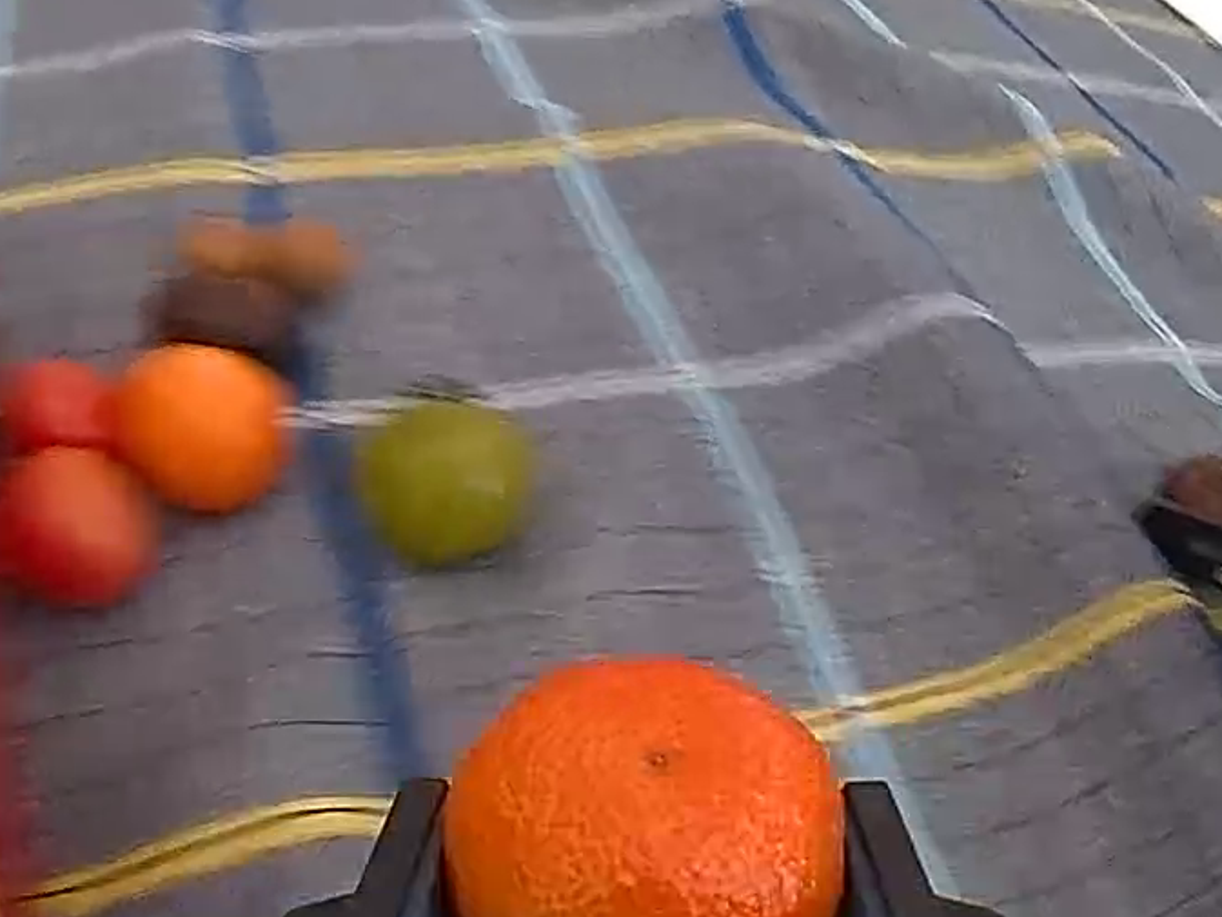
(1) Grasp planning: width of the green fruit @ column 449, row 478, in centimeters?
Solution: about 4.0 centimeters
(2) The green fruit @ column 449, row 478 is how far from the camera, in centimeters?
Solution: about 23.6 centimeters
